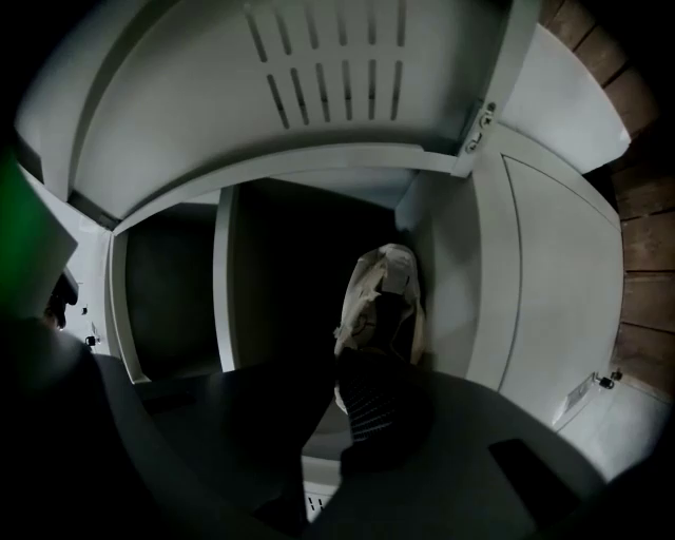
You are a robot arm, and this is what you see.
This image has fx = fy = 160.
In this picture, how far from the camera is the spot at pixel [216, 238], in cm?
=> The camera is 13.5 cm from the spot at pixel [216, 238].
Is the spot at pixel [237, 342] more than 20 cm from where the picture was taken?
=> No.
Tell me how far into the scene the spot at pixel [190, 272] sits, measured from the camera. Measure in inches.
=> Maybe 10.9 in.
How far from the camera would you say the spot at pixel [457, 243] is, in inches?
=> Maybe 3.9 in.
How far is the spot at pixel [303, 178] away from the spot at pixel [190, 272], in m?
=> That's roughly 0.328 m.
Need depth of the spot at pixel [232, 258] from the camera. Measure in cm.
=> It's about 13.8 cm away.
